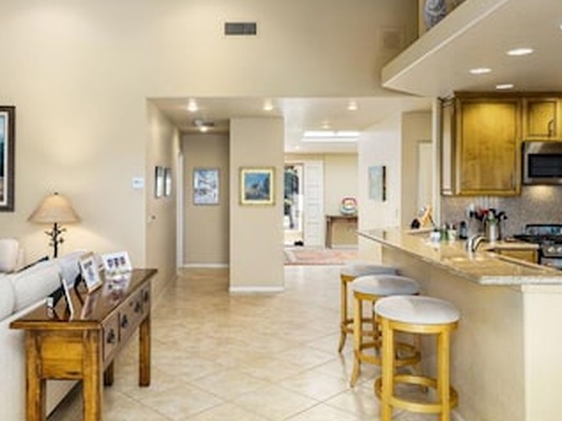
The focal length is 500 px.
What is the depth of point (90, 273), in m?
2.914
